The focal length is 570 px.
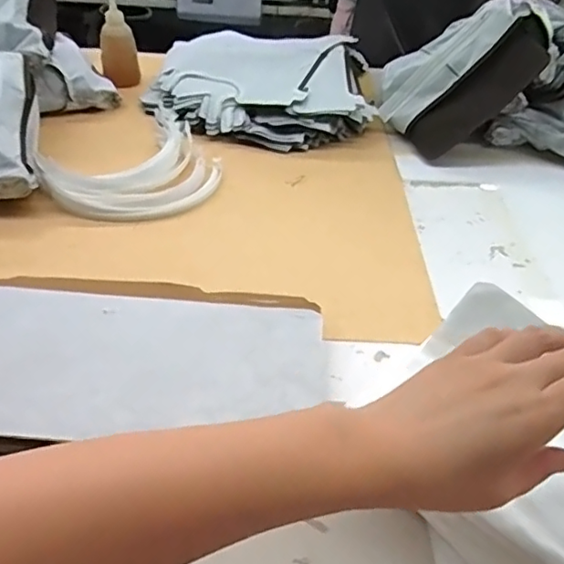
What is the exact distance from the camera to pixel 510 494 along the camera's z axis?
29.6 centimetres

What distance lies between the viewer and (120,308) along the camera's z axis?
57.4 centimetres

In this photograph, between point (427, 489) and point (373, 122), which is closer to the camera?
point (427, 489)

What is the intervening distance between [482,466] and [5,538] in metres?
0.215

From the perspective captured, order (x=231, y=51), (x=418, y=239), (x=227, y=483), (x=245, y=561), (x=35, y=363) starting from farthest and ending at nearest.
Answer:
1. (x=231, y=51)
2. (x=418, y=239)
3. (x=35, y=363)
4. (x=245, y=561)
5. (x=227, y=483)

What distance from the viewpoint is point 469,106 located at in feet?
2.829

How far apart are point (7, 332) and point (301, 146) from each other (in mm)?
513

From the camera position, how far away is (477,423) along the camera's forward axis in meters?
0.284

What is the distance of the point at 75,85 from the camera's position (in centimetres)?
91.3

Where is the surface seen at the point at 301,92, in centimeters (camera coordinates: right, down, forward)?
(3.1, -29.7, 90.0)

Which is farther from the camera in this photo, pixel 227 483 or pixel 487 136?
pixel 487 136

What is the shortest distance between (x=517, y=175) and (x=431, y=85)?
7.67 inches

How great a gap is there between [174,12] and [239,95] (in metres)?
1.319

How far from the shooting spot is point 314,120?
2.884 ft

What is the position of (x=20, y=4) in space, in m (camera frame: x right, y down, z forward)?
(-0.426, -0.453, 0.936)

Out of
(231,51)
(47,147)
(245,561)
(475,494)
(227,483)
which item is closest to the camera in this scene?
(227,483)

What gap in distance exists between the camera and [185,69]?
951mm

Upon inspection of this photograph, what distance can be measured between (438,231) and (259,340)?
318 millimetres

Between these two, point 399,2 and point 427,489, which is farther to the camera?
point 399,2

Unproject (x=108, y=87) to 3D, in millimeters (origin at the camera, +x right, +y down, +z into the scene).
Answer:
(-286, -320, 944)

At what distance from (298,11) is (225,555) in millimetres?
1976

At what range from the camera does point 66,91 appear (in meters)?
0.910

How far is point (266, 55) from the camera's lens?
99.7 centimetres
